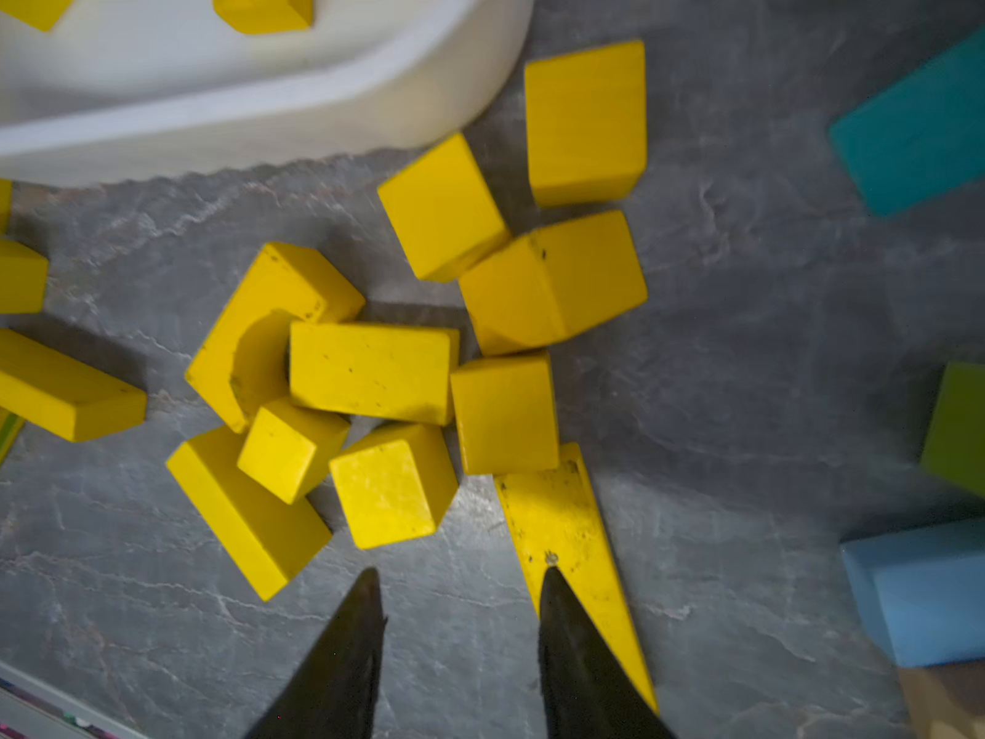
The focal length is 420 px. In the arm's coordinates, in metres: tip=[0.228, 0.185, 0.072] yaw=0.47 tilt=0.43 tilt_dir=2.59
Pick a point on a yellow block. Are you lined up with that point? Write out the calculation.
Yellow block: pixel (586, 90)
Going straight down, the gripper lands at: (497, 488)
Offset right in the image ≈ 0.026 m
Offset up in the image ≈ 0.113 m
Image right, in the arm's axes = (cos(yaw), sin(yaw)) = (cos(0.47), sin(0.47)) = (0.892, 0.453)
Image up, in the arm's axes = (-sin(yaw), cos(yaw)) = (-0.453, 0.892)
Move = offset right · image right + offset up · image up = 0.026 · (0.892, 0.453) + 0.113 · (-0.453, 0.892) = (-0.028, 0.113) m
Target = tip + move = (0.228, 0.185) + (-0.028, 0.113) = (0.200, 0.298) m
Length of the move = √((-0.028)² + 0.113²) = 0.116 m
Lined up (within 0.02 m)? 0.116 ≥ 0.02, so no
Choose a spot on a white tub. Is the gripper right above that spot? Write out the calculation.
White tub: pixel (307, 88)
Going straight down, the gripper lands at: (497, 488)
Offset right in the image ≈ -0.030 m
Offset up in the image ≈ 0.103 m
Image right, in the arm's axes = (cos(yaw), sin(yaw)) = (cos(0.47), sin(0.47)) = (0.892, 0.453)
Image up, in the arm's axes = (-sin(yaw), cos(yaw)) = (-0.453, 0.892)
Move = offset right · image right + offset up · image up = -0.030 · (0.892, 0.453) + 0.103 · (-0.453, 0.892) = (-0.073, 0.078) m
Target = tip + move = (0.228, 0.185) + (-0.073, 0.078) = (0.155, 0.263) m
Length of the move = √((-0.073)² + 0.078²) = 0.107 m
Lined up (within 0.02 m)? 0.107 ≥ 0.02, so no
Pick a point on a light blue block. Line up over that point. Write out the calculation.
Light blue block: pixel (947, 586)
Going straight down, the gripper lands at: (497, 488)
Offset right in the image ≈ 0.126 m
Offset up in the image ≈ -0.008 m
Image right, in the arm's axes = (cos(yaw), sin(yaw)) = (cos(0.47), sin(0.47)) = (0.892, 0.453)
Image up, in the arm's axes = (-sin(yaw), cos(yaw)) = (-0.453, 0.892)
Move = offset right · image right + offset up · image up = 0.126 · (0.892, 0.453) + (-0.008) · (-0.453, 0.892) = (0.116, 0.050) m
Target = tip + move = (0.228, 0.185) + (0.116, 0.050) = (0.344, 0.235) m
Length of the move = √(0.116² + 0.050²) = 0.126 m
Lined up to begin with (within 0.02 m)? 0.126 ≥ 0.02, so no
